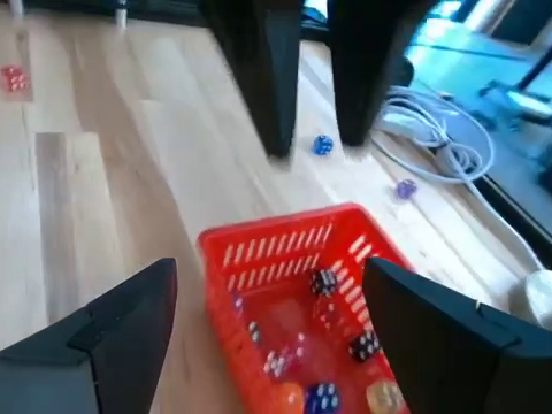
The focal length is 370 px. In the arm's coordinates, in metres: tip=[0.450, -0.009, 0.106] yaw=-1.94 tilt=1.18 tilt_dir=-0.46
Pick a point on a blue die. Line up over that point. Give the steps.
Blue die: pixel (321, 397)
Where the gripper would land: (212, 401)
Gap right in the image ≈ 0.055 m
Gap up in the image ≈ 0.004 m
Image right, in the arm's axes = (cos(yaw), sin(yaw)) = (cos(-1.94), sin(-1.94)) = (-0.361, -0.933)
Image up, in the arm's axes = (-sin(yaw), cos(yaw)) = (0.933, -0.361)
Move = gap right × image right + gap up × image up = 0.055 × (-0.361, -0.933) + 0.004 × (0.933, -0.361) = (-0.016, -0.053) m
Target = tip + move = (0.450, -0.009) + (-0.016, -0.053) = (0.434, -0.062) m
Length of the move = √((-0.016)² + (-0.053)²) = 0.055 m
Lined up to begin with (within 0.02 m)? 0.055 ≥ 0.02, so no
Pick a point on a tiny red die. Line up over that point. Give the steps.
Tiny red die: pixel (12, 73)
Where the gripper would land: (212, 401)
Gap right in the image ≈ -0.193 m
Gap up in the image ≈ 0.239 m
Image right, in the arm's axes = (cos(yaw), sin(yaw)) = (cos(-1.94), sin(-1.94)) = (-0.361, -0.933)
Image up, in the arm's axes = (-sin(yaw), cos(yaw)) = (0.933, -0.361)
Move = gap right × image right + gap up × image up = -0.193 × (-0.361, -0.933) + 0.239 × (0.933, -0.361) = (0.293, 0.094) m
Target = tip + move = (0.450, -0.009) + (0.293, 0.094) = (0.743, 0.085) m
Length of the move = √(0.293² + 0.094²) = 0.308 m
Lined up to begin with (within 0.02 m)? 0.308 ≥ 0.02, so no
